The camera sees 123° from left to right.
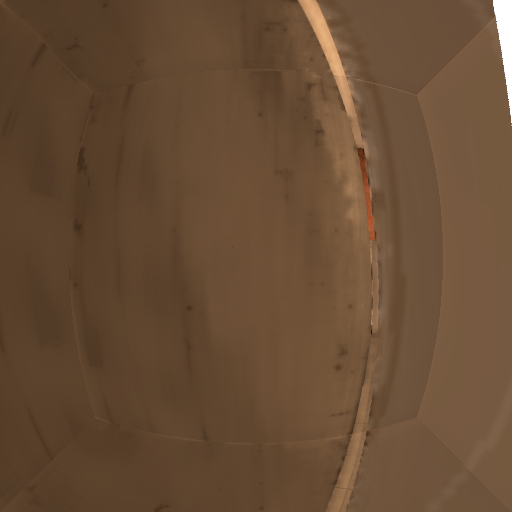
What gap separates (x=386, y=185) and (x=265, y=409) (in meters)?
0.171

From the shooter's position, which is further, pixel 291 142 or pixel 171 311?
pixel 291 142

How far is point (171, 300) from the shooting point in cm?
8.3

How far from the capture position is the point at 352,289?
23.33 inches

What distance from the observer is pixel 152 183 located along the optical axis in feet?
0.254

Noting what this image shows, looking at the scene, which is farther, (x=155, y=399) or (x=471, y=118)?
(x=155, y=399)

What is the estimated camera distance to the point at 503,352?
0.010m

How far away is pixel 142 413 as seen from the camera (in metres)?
0.064

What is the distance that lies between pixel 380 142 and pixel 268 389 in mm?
174

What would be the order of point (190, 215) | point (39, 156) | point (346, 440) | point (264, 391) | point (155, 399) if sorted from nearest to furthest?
point (39, 156) → point (155, 399) → point (190, 215) → point (264, 391) → point (346, 440)

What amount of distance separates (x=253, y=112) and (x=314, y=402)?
31.2 cm

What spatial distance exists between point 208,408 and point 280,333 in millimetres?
85

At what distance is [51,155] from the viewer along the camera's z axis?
0.044m

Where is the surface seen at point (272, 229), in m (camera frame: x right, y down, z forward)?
(0.011, -0.018, 0.164)

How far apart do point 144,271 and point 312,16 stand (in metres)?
1.400

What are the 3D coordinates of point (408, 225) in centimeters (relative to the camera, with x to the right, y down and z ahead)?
(4.9, -1.0, 6.5)

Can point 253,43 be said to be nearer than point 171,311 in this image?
No

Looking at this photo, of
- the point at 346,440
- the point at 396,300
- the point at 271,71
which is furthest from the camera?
the point at 346,440

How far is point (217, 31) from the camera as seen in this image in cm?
11.1

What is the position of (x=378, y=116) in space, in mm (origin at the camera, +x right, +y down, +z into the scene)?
(60, -68, 92)

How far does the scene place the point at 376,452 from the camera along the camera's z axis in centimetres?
10.6

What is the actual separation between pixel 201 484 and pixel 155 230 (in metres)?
0.125

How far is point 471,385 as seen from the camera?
1.5 cm
